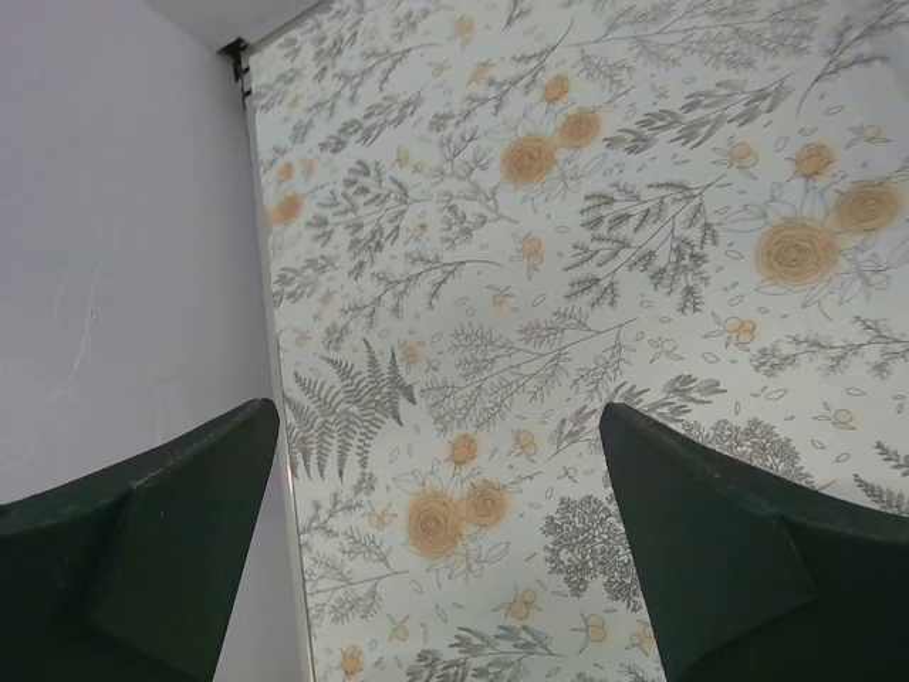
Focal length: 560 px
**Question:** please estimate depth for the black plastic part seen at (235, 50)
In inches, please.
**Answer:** ~23.2 inches

